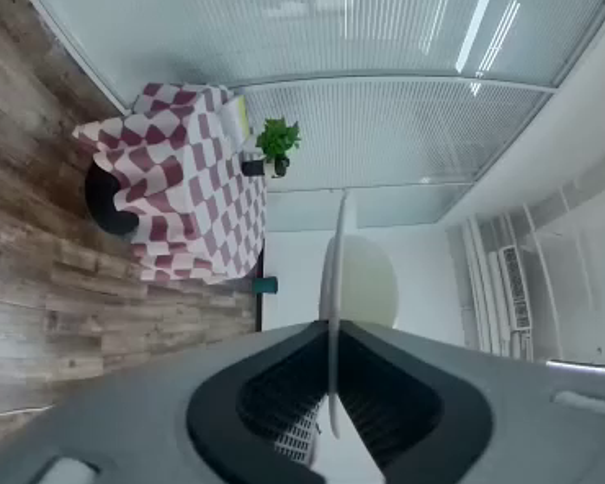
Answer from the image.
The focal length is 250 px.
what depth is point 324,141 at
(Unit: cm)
140.9 centimeters
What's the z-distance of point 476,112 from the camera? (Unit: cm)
105.9 centimeters
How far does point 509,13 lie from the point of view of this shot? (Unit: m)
0.504 meters
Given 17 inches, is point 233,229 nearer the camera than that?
No
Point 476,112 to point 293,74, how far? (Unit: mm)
1043 millimeters
